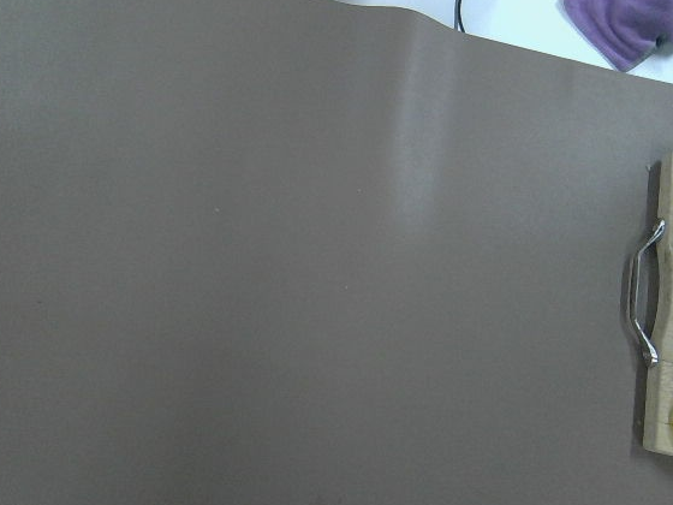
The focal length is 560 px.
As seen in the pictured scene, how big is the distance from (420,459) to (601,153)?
0.29 metres

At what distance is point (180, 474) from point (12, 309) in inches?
6.83

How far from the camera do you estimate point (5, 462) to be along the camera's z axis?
0.38 m

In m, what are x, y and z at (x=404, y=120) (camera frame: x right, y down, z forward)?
(0.057, -0.110, 0.470)

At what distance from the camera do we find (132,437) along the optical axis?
1.268 feet

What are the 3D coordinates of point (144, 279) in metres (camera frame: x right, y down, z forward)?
(-0.144, 0.020, 0.419)

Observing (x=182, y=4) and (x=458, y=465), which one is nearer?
(x=458, y=465)

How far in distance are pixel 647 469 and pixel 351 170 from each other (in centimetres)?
31.3

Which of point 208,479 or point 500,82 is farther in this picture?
point 500,82

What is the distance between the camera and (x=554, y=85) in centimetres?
48.9

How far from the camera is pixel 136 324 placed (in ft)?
1.34

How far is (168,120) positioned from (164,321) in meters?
0.17

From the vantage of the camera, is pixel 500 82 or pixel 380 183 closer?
pixel 380 183

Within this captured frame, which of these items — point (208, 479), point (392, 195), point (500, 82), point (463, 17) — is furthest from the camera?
point (463, 17)

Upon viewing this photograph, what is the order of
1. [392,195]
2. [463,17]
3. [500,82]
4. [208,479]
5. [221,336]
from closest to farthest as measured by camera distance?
[208,479] < [221,336] < [392,195] < [500,82] < [463,17]

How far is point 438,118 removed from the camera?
1.551ft

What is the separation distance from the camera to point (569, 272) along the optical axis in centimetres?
44.1

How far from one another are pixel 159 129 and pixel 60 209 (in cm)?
9.9

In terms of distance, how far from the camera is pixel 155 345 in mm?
405

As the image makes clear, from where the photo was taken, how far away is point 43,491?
0.37m

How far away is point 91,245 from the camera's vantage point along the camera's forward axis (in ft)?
1.39

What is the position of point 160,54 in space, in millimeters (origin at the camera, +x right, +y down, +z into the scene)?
(-149, -167, 474)

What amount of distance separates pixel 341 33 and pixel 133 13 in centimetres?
18.0
